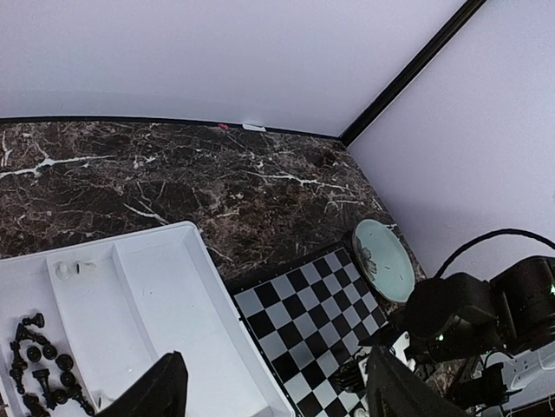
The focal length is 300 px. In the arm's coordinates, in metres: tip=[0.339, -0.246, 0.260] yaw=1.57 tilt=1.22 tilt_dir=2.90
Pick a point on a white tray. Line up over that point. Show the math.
White tray: at (147, 297)
Going straight down, the gripper lands at: (148, 398)
Offset right in the picture ≈ -0.019 m
Offset up in the picture ≈ 0.113 m
Picture right, in the arm's axes = (cos(yaw), sin(yaw)) = (cos(1.57), sin(1.57)) = (0.001, 1.000)
Picture up, in the arm's axes = (-sin(yaw), cos(yaw)) = (-1.000, 0.001)
Move = offset right × picture right + offset up × picture up = -0.019 × (0.001, 1.000) + 0.113 × (-1.000, 0.001) = (-0.113, -0.019) m
New position = tip + move = (0.339, -0.246) + (-0.113, -0.019) = (0.226, -0.265) m
Distance to move = √((-0.113)² + (-0.019)²) = 0.115 m
Lined up already (within 0.02 m)? 0.115 ≥ 0.02, so no
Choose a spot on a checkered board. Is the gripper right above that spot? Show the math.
Checkered board: at (309, 316)
Going straight down, the gripper lands at: (148, 398)
Offset right in the picture ≈ 0.202 m
Offset up in the picture ≈ 0.135 m
Picture right, in the arm's axes = (cos(yaw), sin(yaw)) = (cos(1.57), sin(1.57)) = (0.001, 1.000)
Picture up, in the arm's axes = (-sin(yaw), cos(yaw)) = (-1.000, 0.001)
Move = offset right × picture right + offset up × picture up = 0.202 × (0.001, 1.000) + 0.135 × (-1.000, 0.001) = (-0.135, 0.202) m
New position = tip + move = (0.339, -0.246) + (-0.135, 0.202) = (0.204, -0.044) m
Distance to move = √((-0.135)² + 0.202²) = 0.243 m
Lined up (within 0.02 m)? 0.243 ≥ 0.02, so no
